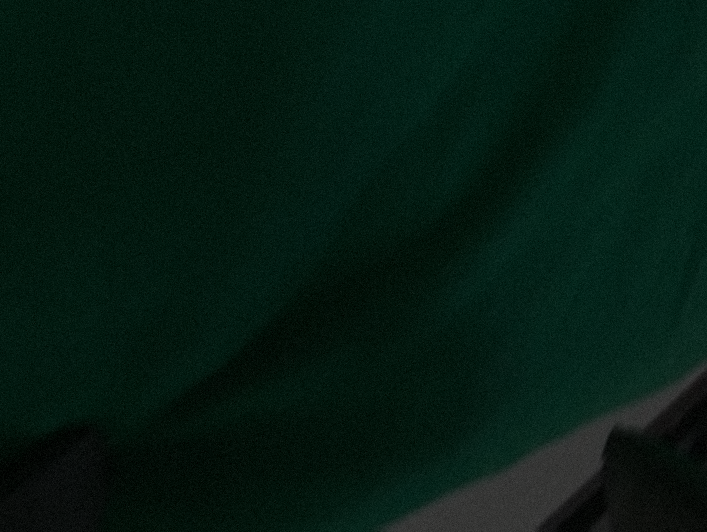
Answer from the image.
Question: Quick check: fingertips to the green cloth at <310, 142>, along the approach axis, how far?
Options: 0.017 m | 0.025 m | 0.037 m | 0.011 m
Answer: 0.037 m

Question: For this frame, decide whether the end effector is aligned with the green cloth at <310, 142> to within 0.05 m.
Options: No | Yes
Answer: Yes

